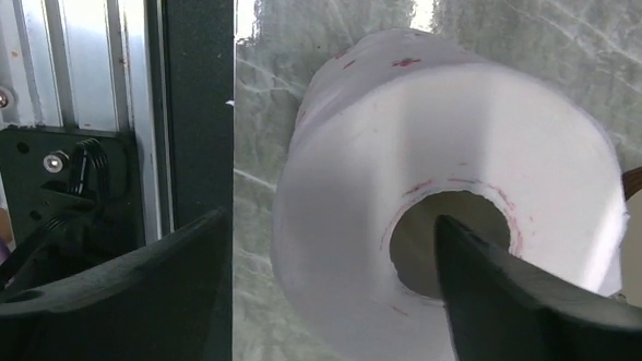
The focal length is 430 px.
In the pointing direction, the distance still to close between the jaws and the dark rail located at [191, 71] is 10.2 cm.
To center on the dark rail located at [191, 71], the arm must translate left.
With the gripper as reference, the bare white roll located at [437, 179] sits to the right.
From where the picture was taken, the bare white roll located at [437, 179] is about 11.5 cm away.
